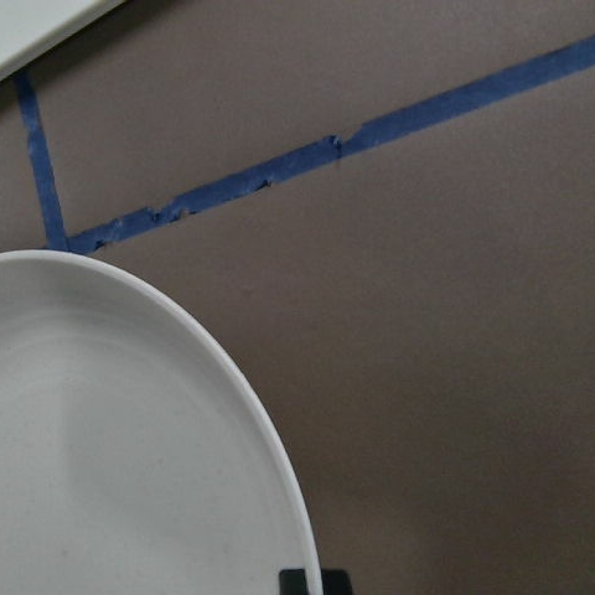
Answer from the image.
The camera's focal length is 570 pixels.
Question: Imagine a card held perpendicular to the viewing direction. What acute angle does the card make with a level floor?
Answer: 16 deg

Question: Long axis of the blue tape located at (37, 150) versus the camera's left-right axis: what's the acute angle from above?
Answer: 74 deg

